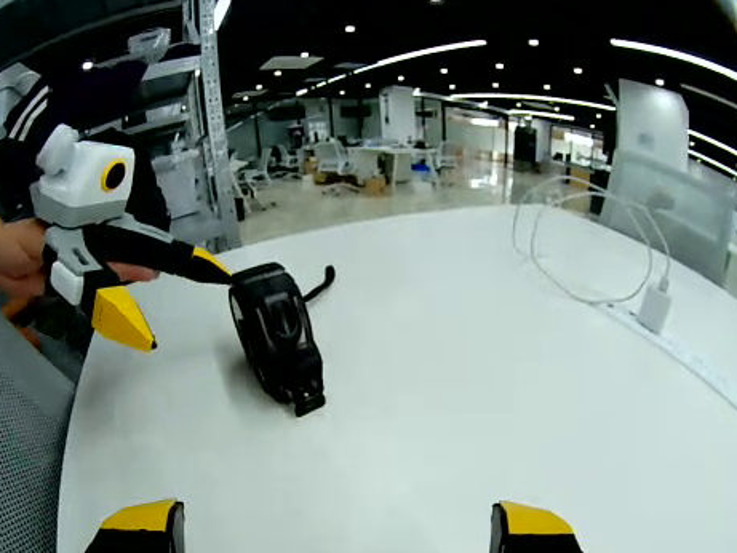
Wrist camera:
pixel x=453, y=138 depth (from camera) (m) = 5.40
lens-to-pixel x=555, y=87 distance (m) = 4.77
sensor-to-pixel x=277, y=210 distance (m) = 3.91
